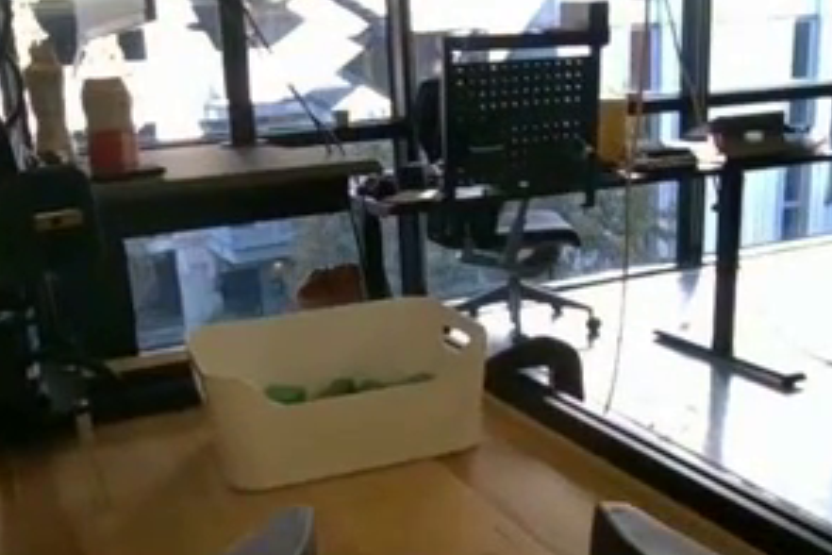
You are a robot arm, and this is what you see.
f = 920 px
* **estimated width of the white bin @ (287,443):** 7.3 in
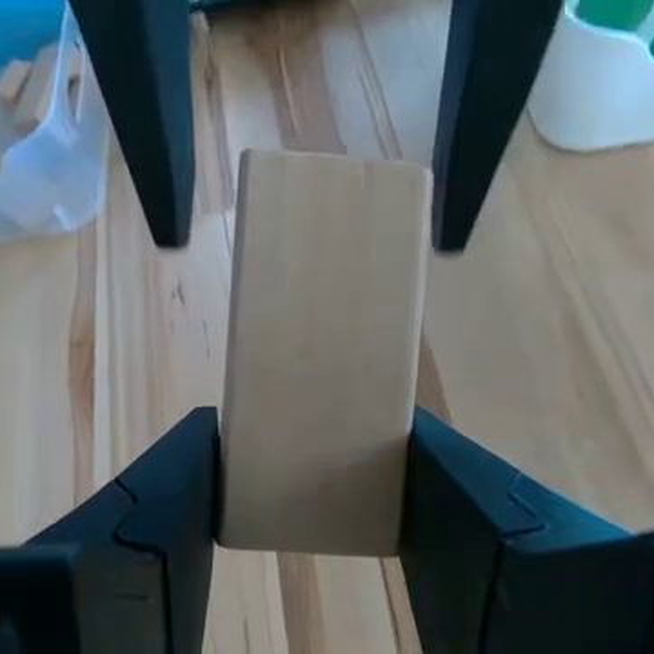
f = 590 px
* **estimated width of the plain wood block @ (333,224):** 1.1 in
